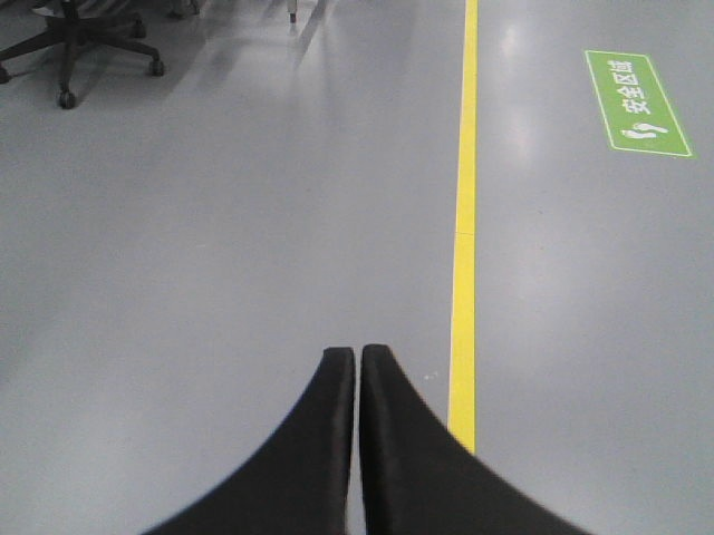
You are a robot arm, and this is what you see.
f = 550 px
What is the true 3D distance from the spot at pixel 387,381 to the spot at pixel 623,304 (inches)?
57.7
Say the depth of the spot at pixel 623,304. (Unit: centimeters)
140.8
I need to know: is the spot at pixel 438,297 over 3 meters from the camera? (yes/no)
no
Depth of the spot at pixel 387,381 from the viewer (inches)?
4.3
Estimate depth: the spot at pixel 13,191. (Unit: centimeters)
166.1
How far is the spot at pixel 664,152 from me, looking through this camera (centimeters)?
191.1
